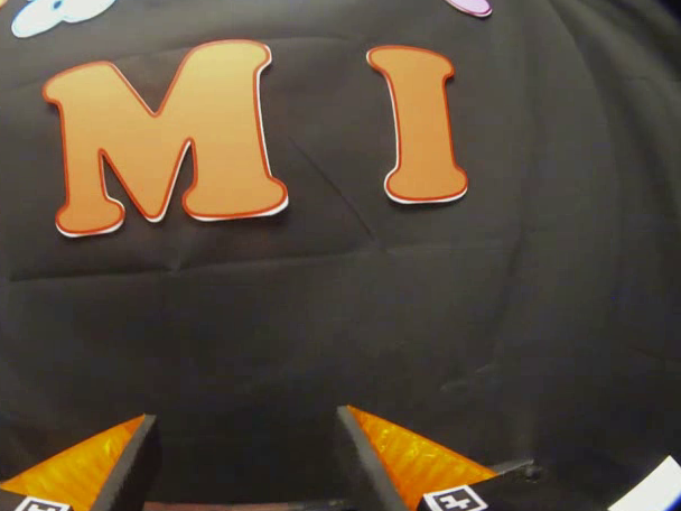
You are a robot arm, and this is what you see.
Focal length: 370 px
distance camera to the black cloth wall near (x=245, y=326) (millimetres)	544
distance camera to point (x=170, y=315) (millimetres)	514
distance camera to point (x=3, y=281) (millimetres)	442
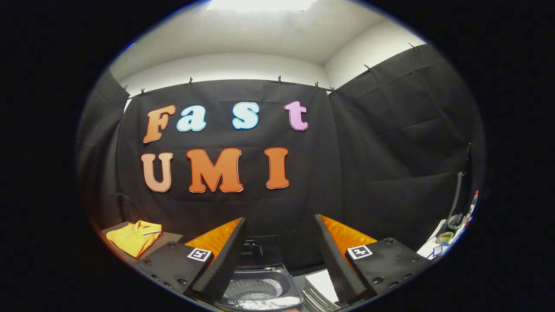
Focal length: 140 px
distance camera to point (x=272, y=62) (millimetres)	1484
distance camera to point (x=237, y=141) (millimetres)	923
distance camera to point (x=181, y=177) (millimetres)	765
